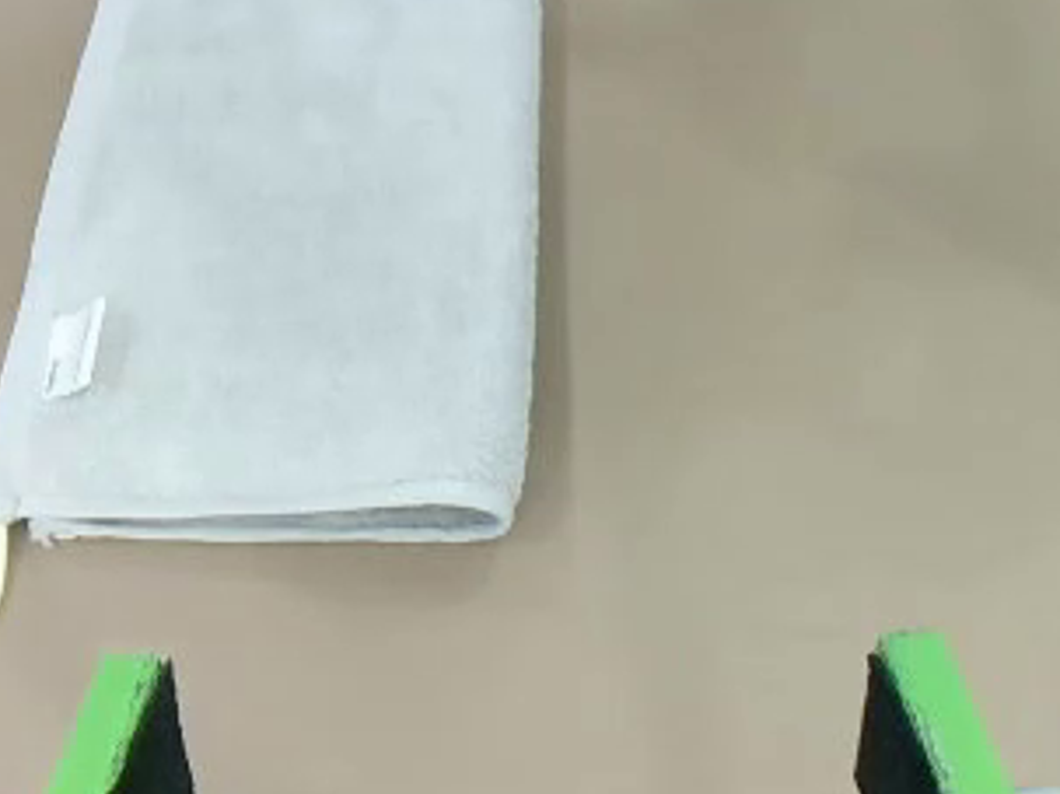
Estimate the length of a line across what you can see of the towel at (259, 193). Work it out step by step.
Physical span ≈ 17.9 cm
Opposite edges: (48, 185), (538, 204)
Span in the image = sqrt((538 - 48)^2 + (204 - 185)^2) = 490 px
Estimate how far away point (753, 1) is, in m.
0.482
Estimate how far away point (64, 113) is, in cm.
46.0
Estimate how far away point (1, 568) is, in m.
0.372
